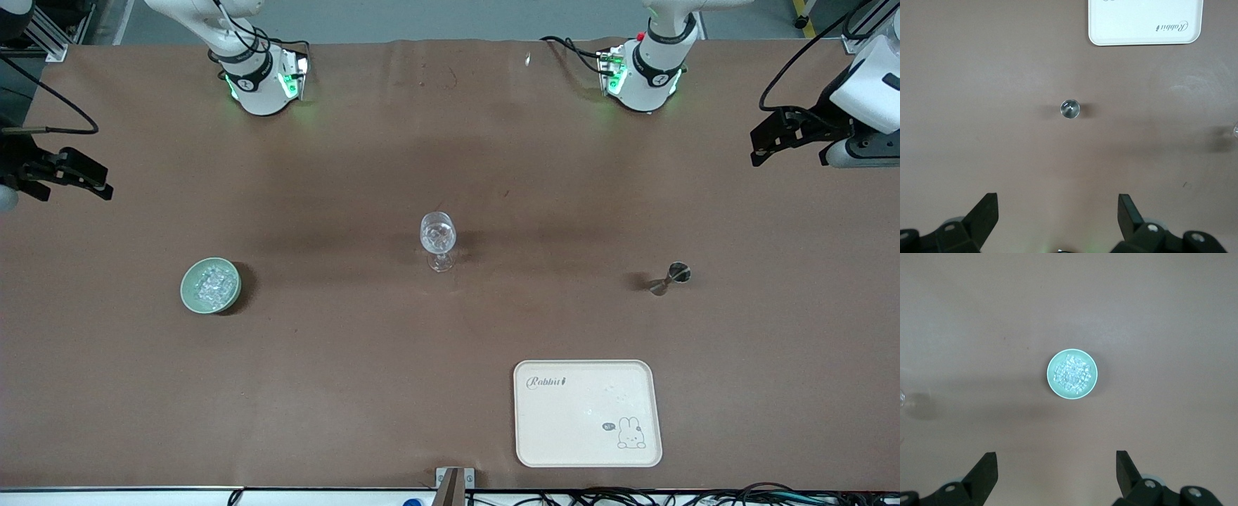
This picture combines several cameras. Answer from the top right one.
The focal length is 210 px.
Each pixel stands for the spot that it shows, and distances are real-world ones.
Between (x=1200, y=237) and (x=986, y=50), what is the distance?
66.0cm

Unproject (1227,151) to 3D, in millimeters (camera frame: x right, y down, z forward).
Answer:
(479, 70, 618)

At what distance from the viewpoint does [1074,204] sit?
0.670 meters

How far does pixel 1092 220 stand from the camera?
26.64 inches

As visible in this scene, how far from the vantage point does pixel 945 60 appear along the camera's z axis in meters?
0.614

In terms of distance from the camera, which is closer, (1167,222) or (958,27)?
(958,27)

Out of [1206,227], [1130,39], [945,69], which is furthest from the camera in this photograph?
[1206,227]

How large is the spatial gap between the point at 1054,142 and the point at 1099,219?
296 millimetres

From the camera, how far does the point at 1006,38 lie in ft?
1.952

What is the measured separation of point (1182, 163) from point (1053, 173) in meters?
0.404

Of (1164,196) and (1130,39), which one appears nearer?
(1130,39)

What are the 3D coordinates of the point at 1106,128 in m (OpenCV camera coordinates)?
(0.110, -0.001, 0.624)

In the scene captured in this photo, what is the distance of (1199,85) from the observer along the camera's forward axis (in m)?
0.590

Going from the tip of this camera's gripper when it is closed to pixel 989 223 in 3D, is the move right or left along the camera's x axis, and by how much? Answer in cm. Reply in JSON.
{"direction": "left", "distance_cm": 4.5}

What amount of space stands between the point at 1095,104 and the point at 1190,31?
330 millimetres

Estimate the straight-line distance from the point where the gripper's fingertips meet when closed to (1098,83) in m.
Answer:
0.490

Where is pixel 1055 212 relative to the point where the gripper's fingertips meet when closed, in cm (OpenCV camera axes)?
(-4.0, 21.5, 51.4)

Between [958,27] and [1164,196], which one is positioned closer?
[958,27]

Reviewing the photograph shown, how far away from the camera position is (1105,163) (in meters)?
0.643

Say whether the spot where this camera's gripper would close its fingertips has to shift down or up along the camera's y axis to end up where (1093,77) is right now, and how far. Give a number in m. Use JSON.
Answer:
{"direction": "up", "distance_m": 0.214}

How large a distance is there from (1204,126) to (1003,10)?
2.236ft

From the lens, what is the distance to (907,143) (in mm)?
663

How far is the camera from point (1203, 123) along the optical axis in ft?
1.993

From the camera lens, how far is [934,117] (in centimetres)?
64.5

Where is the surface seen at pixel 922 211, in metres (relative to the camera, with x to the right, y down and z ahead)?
(-0.513, 0.285, 0.702)

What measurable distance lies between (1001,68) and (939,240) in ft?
1.911

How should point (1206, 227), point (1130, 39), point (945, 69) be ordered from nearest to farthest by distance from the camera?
1. point (1130, 39)
2. point (945, 69)
3. point (1206, 227)
